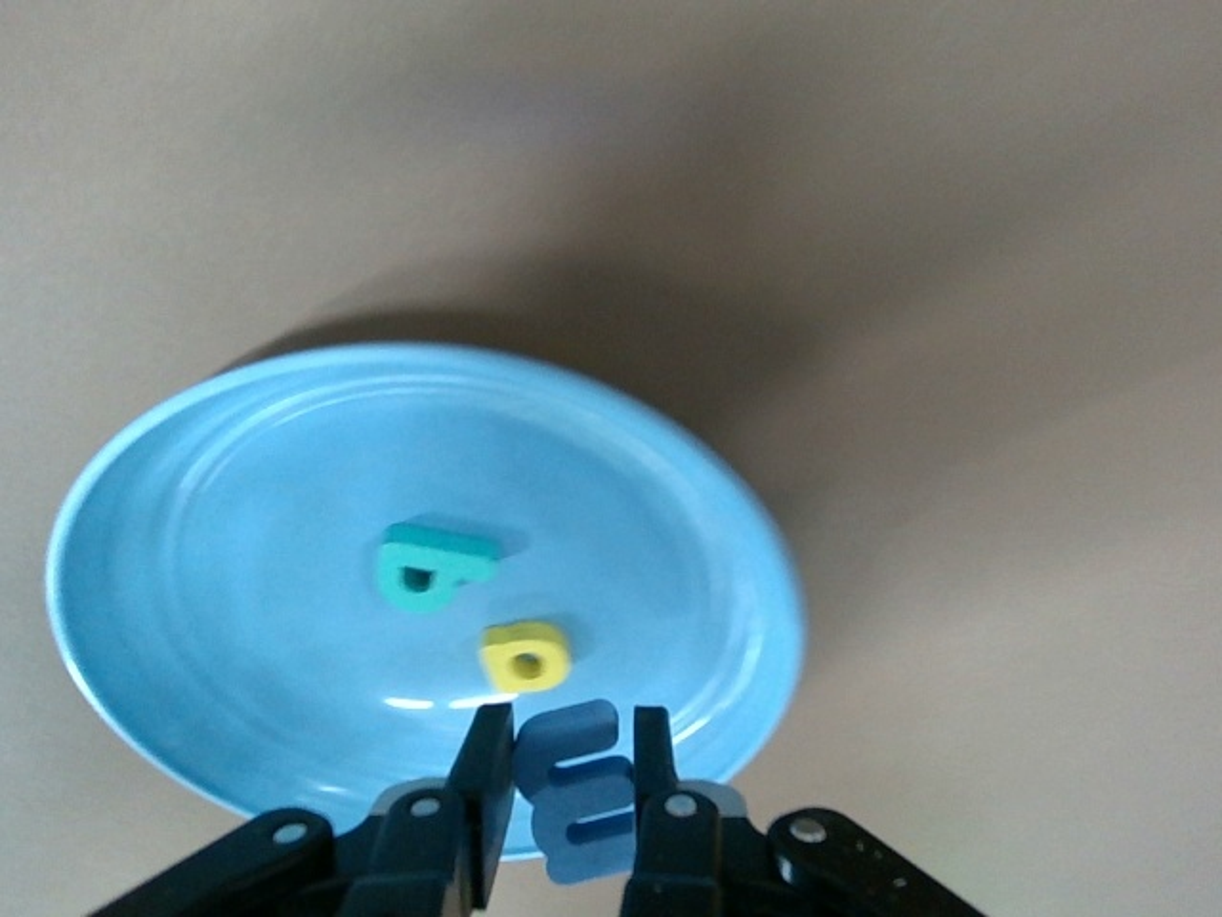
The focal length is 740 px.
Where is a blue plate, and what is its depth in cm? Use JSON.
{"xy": [231, 635], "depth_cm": 21.4}
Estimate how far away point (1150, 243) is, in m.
0.17
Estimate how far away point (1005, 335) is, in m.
0.18
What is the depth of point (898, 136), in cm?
15.6
